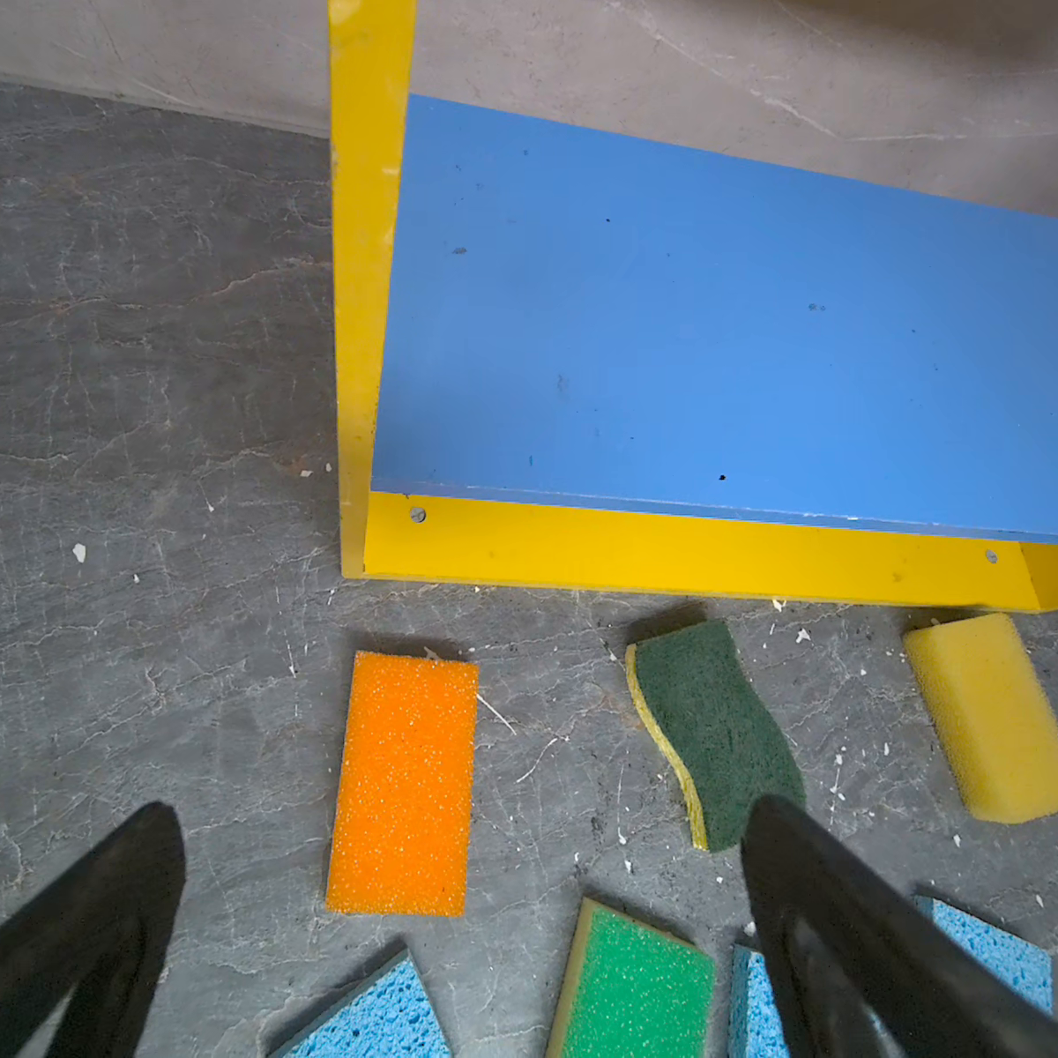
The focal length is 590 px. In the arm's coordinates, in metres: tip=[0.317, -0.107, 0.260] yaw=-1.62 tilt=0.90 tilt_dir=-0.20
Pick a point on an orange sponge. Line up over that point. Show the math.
Orange sponge: pixel (406, 780)
Spot straight below the gripper: (384, 805)
Gap right in the picture ≈ 0.011 m
Gap up in the picture ≈ 0.011 m
Picture right, in the arm's axes = (cos(yaw), sin(yaw)) = (cos(-1.62), sin(-1.62)) = (-0.049, -0.999)
Picture up, in the arm's axes = (-sin(yaw), cos(yaw)) = (0.999, -0.049)
Move = gap right * picture right + gap up * picture up = 0.011 * (-0.049, -0.999) + 0.011 * (0.999, -0.049) = (0.010, -0.012) m
Target = tip + move = (0.317, -0.107) + (0.010, -0.012) = (0.327, -0.119) m
Distance to move = sqrt(0.010^2 + (-0.012)^2) = 0.016 m
Lined up before moving (within 0.02 m)? 0.016 < 0.02, so yes
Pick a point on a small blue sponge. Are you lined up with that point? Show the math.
Small blue sponge: pixel (383, 1019)
Spot straight below the gripper: (384, 805)
Gap right in the picture ≈ 0.005 m
Gap up in the picture ≈ -0.085 m
Picture right, in the arm's axes = (cos(yaw), sin(yaw)) = (cos(-1.62), sin(-1.62)) = (-0.049, -0.999)
Picture up, in the arm's axes = (-sin(yaw), cos(yaw)) = (0.999, -0.049)
Move = gap right * picture right + gap up * picture up = 0.005 * (-0.049, -0.999) + (-0.085) * (0.999, -0.049) = (-0.085, -0.001) m
Target = tip + move = (0.317, -0.107) + (-0.085, -0.001) = (0.232, -0.108) m
Distance to move = sqrt((-0.085)^2 + (-0.001)^2) = 0.085 m
Lined up (within 0.02 m)? 0.085 >= 0.02, so no
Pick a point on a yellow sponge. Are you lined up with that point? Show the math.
Yellow sponge: pixel (1000, 733)
Spot straight below the gripper: (384, 805)
Gap right in the picture ≈ 0.381 m
Gap up in the picture ≈ 0.036 m
Picture right, in the arm's axes = (cos(yaw), sin(yaw)) = (cos(-1.62), sin(-1.62)) = (-0.049, -0.999)
Picture up, in the arm's axes = (-sin(yaw), cos(yaw)) = (0.999, -0.049)
Move = gap right * picture right + gap up * picture up = 0.381 * (-0.049, -0.999) + 0.036 * (0.999, -0.049) = (0.017, -0.382) m
Target = tip + move = (0.317, -0.107) + (0.017, -0.382) = (0.334, -0.489) m
Distance to move = sqrt(0.017^2 + (-0.382)^2) = 0.382 m
Lined up (within 0.02 m)? 0.382 >= 0.02, so no
